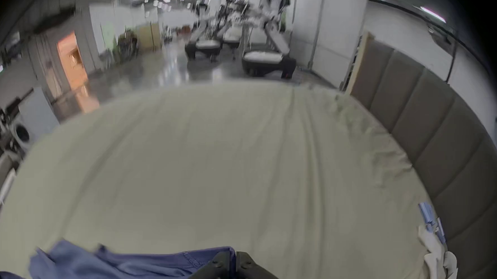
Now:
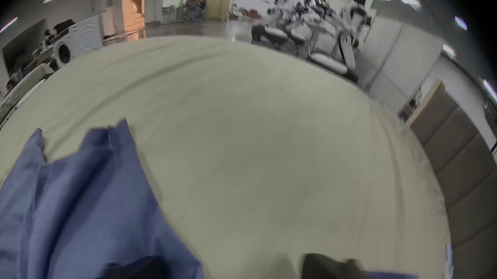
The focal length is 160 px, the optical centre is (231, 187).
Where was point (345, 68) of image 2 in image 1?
[280, 56]
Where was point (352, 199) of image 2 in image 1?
[233, 238]
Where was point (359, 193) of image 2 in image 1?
[243, 230]
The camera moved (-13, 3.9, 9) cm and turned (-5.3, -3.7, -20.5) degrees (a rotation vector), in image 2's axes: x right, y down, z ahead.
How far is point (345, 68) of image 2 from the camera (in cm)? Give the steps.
In image 1: (280, 56)
Lens distortion: too large to triangulate
Estimated depth ≈ 127.1 cm
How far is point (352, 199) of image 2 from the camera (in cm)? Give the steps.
In image 1: (233, 238)
Lens distortion: too large to triangulate
Estimated depth ≈ 13.4 cm
